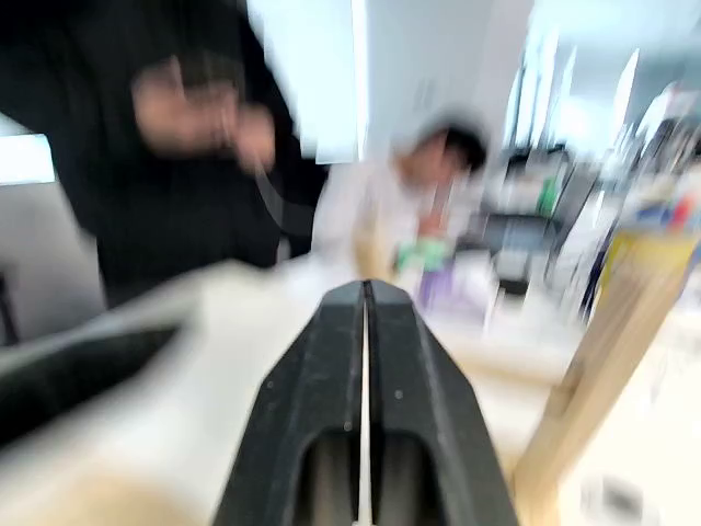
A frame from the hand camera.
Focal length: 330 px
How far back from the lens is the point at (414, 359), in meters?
Around 0.062 meters.
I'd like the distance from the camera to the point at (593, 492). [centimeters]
Around 32.3 centimeters.
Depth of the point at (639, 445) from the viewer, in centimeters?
Around 38.0 centimeters.
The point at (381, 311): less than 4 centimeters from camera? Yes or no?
No.
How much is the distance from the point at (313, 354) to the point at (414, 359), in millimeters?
Around 19 millimeters.
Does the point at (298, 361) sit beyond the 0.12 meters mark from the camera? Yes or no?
No.
